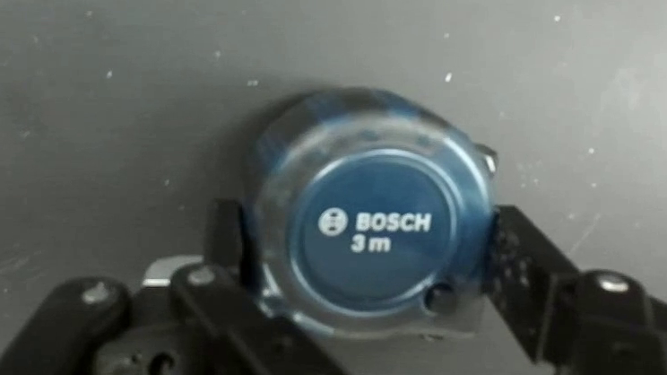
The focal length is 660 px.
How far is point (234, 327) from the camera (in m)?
0.10
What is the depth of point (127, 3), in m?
0.17
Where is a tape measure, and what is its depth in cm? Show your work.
Position in the image: (368, 173)
Edge pixels: (246, 212), (493, 212)
Size in pixels = 493 - 246 = 247 px
True size ~ 5.8 cm
Depth = focal length * true size / size in pixels = 660 * 5.8 / 247 = 15.5 cm
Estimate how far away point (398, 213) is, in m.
0.15
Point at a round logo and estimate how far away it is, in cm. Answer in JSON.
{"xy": [332, 222], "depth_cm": 14.7}
